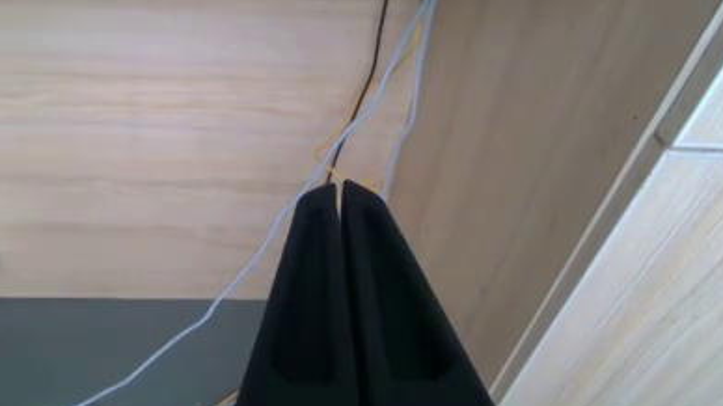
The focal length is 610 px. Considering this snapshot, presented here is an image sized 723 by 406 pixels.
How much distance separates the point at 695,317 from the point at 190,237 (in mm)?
804

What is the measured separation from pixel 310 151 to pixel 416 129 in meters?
0.18

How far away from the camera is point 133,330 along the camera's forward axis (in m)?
1.14

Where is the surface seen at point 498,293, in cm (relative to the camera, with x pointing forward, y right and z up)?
(59.8, 12.5, -8.6)

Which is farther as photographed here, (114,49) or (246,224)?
(246,224)

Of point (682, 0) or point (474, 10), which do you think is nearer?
point (682, 0)

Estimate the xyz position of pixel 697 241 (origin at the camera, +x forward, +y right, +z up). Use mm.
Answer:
(462, 232, -28)

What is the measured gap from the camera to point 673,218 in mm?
442

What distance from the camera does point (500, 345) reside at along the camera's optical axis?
0.59 meters

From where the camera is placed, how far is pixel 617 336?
540mm

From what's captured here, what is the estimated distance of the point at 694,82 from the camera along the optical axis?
369mm

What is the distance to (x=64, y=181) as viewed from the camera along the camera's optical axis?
3.194 ft

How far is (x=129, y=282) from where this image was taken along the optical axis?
1.16m

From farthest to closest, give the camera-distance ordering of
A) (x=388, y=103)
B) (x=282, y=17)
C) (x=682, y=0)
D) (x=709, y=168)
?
(x=388, y=103)
(x=282, y=17)
(x=709, y=168)
(x=682, y=0)

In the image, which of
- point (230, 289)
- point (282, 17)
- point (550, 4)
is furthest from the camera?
point (230, 289)

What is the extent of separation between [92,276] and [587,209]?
964 millimetres

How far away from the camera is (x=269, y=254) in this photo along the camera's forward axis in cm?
115.5

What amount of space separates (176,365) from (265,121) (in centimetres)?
49.6

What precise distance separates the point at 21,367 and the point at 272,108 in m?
0.67

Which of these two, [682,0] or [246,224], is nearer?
[682,0]

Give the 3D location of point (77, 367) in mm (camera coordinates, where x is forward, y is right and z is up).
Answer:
(1077, -519, -302)

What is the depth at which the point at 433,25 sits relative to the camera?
83.5cm

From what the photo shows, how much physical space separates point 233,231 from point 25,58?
1.434 feet
